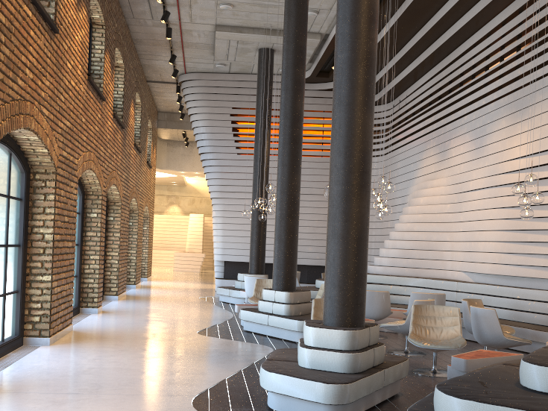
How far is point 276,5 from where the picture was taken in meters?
13.3

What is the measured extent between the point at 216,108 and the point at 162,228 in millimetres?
19115

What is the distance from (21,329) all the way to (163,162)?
23116mm

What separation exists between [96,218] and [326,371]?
304 inches

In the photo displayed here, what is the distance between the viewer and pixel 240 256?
61.5ft

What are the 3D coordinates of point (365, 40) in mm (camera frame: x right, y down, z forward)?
(792, -1417, 5789)

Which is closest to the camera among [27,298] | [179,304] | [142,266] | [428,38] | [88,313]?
[27,298]

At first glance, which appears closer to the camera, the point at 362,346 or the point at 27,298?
the point at 362,346

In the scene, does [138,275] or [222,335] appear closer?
[222,335]

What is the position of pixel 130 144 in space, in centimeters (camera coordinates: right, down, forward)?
(-354, -149, 1634)

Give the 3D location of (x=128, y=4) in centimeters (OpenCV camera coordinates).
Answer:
(-295, -405, 1365)

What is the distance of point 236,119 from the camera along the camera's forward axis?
61.2ft

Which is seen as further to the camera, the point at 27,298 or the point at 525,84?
the point at 525,84

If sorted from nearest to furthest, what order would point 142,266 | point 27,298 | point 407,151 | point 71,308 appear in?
point 27,298, point 71,308, point 407,151, point 142,266

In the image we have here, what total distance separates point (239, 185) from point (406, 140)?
5204 mm

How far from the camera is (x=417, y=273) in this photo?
12.7 m

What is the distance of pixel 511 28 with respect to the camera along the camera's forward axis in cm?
1079

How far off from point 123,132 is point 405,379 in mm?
9791

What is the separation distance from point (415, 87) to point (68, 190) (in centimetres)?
939

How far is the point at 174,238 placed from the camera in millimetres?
36695

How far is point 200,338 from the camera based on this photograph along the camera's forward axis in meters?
9.46

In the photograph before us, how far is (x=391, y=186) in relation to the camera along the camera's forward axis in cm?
968

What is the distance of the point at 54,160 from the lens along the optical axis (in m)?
8.24
